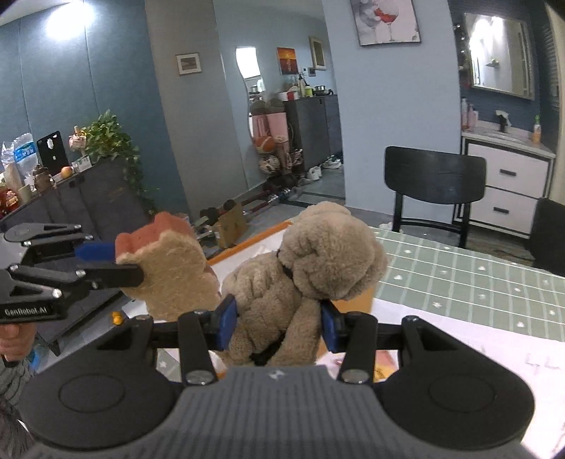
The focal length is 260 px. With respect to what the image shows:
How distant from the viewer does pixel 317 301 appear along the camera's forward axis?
12.1 centimetres

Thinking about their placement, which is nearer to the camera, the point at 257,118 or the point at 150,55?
the point at 150,55

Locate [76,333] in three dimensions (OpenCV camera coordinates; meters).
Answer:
(-1.474, 0.696, 1.406)

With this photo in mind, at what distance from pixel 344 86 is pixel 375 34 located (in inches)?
19.31

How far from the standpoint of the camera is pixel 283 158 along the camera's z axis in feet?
9.374

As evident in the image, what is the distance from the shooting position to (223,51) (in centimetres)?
213.7

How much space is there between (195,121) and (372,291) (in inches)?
89.47

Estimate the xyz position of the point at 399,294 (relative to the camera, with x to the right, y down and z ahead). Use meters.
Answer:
(0.231, 0.109, 0.463)

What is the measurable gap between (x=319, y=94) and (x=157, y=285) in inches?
140.67

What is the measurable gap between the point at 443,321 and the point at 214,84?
8.485ft

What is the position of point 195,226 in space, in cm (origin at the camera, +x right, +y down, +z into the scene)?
(-68.2, -9.1, 208.7)

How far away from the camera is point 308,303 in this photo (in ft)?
0.397

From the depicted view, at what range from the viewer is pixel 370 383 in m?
0.053

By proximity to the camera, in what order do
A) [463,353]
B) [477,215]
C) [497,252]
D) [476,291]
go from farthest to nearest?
1. [477,215]
2. [497,252]
3. [476,291]
4. [463,353]

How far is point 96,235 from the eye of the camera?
141.9cm

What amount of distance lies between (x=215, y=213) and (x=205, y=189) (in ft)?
1.108

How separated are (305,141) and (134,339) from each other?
316.0 centimetres

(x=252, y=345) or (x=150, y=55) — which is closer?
(x=252, y=345)

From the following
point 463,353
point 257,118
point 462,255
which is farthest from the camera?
point 257,118

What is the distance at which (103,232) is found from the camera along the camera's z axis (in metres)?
1.456

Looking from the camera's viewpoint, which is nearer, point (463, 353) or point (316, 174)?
point (463, 353)

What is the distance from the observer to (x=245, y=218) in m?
2.441

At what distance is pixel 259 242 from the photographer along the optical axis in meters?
0.504
